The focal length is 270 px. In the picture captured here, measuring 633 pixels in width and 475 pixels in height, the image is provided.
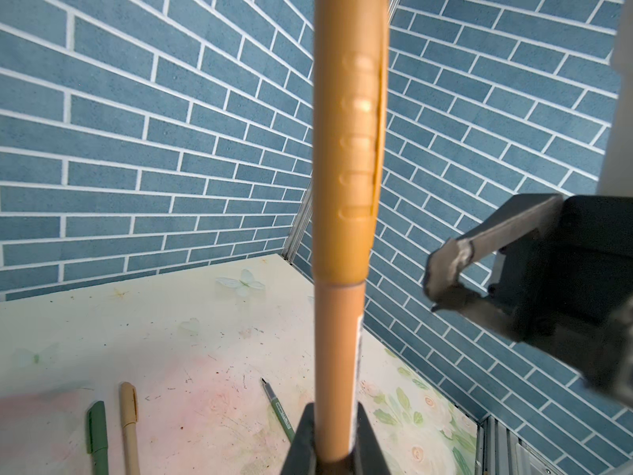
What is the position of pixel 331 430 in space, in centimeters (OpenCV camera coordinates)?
(0.4, 4.6, 6.4)

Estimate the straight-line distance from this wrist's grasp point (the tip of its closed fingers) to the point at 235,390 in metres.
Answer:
0.408

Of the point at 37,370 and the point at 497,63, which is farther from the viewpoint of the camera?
the point at 497,63

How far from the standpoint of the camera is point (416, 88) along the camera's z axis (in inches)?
26.89

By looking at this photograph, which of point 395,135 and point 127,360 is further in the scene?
point 395,135

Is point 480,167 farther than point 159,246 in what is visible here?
Yes

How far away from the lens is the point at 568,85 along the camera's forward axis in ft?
1.705

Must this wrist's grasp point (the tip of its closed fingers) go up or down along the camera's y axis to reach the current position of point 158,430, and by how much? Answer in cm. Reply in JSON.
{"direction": "down", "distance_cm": 17.7}

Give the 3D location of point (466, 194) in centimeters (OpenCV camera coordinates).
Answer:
(36.5, -9.5, 63.3)

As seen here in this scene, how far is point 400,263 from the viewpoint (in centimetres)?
73.6

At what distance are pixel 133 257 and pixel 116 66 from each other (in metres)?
0.301

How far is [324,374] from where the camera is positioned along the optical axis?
0.201ft

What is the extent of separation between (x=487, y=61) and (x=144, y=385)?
0.862 meters

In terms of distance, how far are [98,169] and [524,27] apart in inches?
32.16

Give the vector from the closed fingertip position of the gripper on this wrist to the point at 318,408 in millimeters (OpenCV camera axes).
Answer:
(-4, -18, -25)

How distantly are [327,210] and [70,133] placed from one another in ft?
1.577

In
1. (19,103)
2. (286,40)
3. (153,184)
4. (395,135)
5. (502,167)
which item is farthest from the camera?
(395,135)

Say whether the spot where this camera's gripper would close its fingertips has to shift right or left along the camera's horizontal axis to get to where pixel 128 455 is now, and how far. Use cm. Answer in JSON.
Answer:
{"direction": "left", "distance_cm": 22.5}

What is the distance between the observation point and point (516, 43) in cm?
56.2

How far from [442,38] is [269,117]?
17.36 inches

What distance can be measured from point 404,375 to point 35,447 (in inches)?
25.09

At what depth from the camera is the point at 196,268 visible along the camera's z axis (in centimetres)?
65.3

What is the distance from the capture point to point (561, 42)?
0.523 metres

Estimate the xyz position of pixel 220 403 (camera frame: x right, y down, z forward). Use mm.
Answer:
(-147, 240, 402)

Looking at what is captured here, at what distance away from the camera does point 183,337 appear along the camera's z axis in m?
0.479

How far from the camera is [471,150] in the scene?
0.622 meters

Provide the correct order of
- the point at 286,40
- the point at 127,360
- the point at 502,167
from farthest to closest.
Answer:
the point at 502,167
the point at 286,40
the point at 127,360
